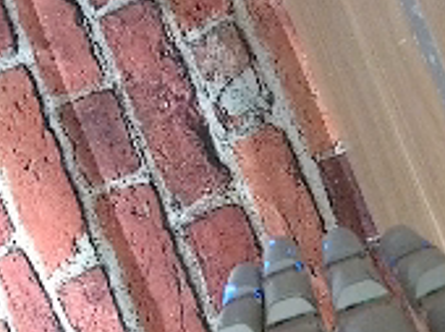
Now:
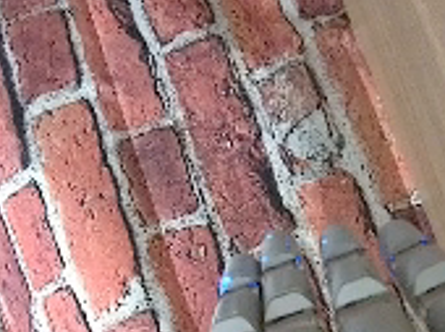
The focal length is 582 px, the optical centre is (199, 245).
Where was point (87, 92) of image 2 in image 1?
[25, 58]
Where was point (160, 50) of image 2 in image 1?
[95, 14]
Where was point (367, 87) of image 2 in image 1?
[293, 45]
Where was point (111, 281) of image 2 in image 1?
[61, 240]
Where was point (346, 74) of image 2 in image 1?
[274, 33]
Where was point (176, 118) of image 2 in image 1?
[114, 81]
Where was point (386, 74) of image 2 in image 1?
[309, 34]
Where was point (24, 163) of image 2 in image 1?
out of view
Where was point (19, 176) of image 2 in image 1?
out of view
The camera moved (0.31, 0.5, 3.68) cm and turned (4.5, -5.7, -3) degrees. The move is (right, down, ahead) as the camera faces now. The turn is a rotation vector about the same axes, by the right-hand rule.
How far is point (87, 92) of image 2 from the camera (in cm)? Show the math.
In image 1: (25, 58)
Lens distortion: small, but non-square pixels can throw off triangulation
Depth: about 55.7 cm
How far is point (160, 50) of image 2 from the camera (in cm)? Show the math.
In image 1: (95, 14)
Lens distortion: small, but non-square pixels can throw off triangulation
Depth: about 56.1 cm
